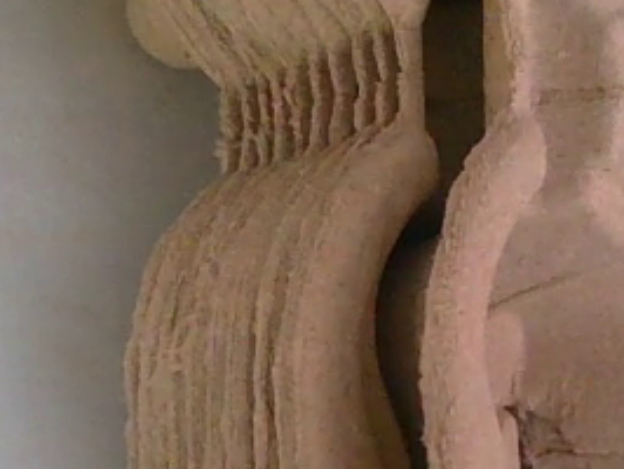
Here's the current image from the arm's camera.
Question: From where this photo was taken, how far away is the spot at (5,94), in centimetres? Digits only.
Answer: 17.0

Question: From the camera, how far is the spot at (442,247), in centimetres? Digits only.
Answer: 10.0

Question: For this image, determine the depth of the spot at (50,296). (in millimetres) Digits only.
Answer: 168

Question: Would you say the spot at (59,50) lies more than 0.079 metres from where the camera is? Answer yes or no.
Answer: Yes

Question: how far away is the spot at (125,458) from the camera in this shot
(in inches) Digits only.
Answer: 6.7

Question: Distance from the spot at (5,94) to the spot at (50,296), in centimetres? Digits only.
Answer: 3.5

